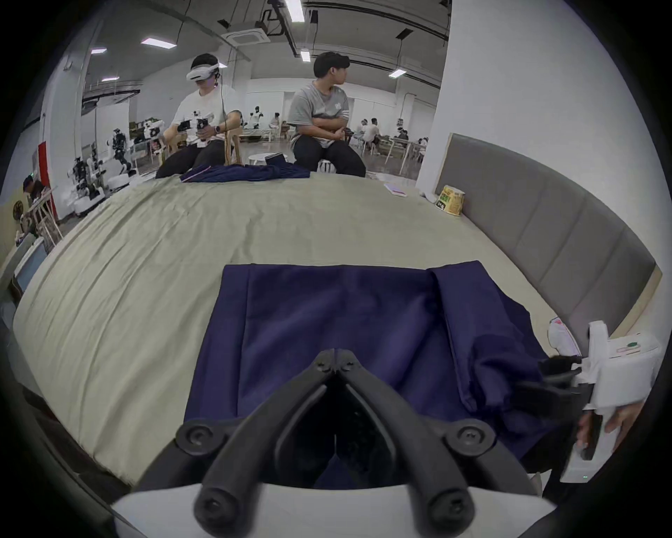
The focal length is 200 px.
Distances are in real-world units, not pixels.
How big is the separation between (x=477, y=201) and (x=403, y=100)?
8905 mm

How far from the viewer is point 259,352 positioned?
215 millimetres

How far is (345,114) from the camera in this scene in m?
1.17

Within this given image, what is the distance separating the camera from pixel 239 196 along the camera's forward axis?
567mm

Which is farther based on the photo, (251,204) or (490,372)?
(251,204)

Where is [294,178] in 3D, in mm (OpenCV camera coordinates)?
(-176, -382, 771)

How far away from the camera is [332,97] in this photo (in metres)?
1.06

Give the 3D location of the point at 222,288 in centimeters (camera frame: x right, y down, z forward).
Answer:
(-17.6, 2.9, 27.4)

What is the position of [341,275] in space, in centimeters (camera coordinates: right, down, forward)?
(0.8, 0.9, 32.5)

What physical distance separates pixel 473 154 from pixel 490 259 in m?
0.55

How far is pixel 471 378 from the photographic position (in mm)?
203

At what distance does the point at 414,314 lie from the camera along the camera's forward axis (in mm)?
292

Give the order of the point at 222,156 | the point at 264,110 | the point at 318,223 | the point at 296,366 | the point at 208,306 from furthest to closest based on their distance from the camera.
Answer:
the point at 264,110 → the point at 222,156 → the point at 318,223 → the point at 208,306 → the point at 296,366

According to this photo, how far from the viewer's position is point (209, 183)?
25.92 inches

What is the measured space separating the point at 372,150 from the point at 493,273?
22.634 ft

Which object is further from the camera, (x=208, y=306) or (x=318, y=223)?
(x=318, y=223)

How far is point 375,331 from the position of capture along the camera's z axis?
10.50 inches

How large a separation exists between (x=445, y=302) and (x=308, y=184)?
65.5 cm

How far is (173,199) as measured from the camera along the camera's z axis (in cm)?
52.3

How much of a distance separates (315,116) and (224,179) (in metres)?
0.86

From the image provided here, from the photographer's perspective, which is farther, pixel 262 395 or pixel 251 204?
pixel 251 204

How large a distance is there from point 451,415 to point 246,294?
32.6 centimetres

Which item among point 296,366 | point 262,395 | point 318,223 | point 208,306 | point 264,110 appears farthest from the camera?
point 264,110
